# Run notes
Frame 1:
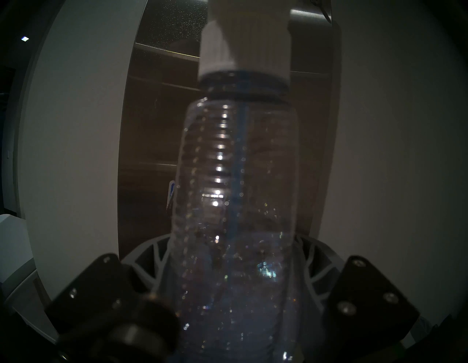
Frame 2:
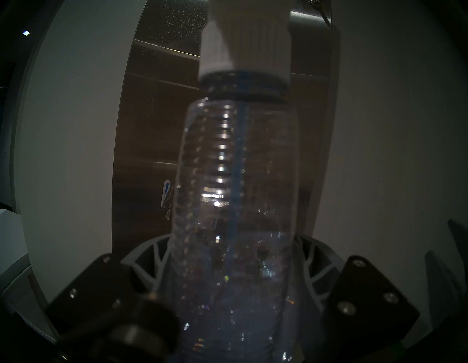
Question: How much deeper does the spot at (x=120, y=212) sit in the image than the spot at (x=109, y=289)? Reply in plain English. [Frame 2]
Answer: Along the optical axis, the spot at (x=120, y=212) lies beyond the spot at (x=109, y=289) by 0.197 m.

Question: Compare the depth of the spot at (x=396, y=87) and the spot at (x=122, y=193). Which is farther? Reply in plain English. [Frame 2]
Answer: Of the spot at (x=396, y=87) and the spot at (x=122, y=193), the one sitting further away is the spot at (x=396, y=87).

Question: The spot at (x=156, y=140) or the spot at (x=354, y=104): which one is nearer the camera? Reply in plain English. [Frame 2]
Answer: Between the spot at (x=156, y=140) and the spot at (x=354, y=104), the one closer to the camera is the spot at (x=156, y=140).

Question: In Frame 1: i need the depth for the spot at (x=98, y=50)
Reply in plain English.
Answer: Looking through the camera, the spot at (x=98, y=50) is about 0.255 m away.

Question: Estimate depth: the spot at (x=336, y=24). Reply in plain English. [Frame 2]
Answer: The camera is separated from the spot at (x=336, y=24) by 0.290 m.

